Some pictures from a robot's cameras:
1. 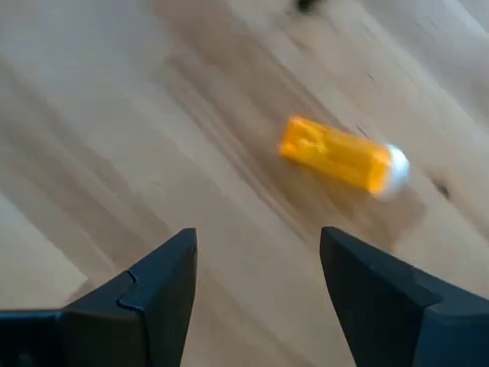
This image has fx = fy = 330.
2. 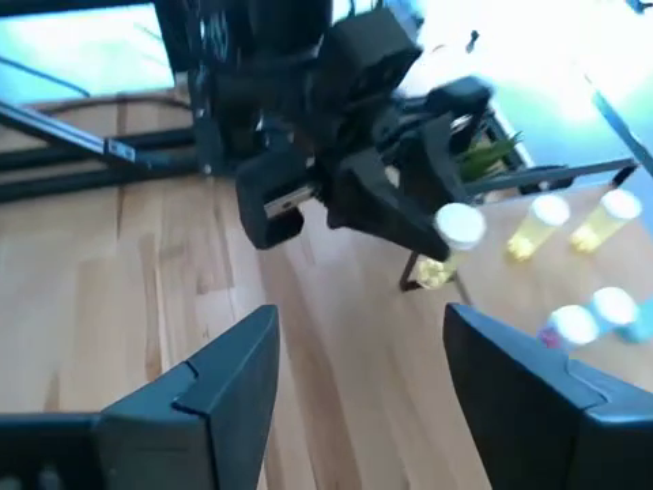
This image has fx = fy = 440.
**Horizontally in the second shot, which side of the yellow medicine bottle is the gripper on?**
left

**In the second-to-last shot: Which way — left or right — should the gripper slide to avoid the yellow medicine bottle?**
left

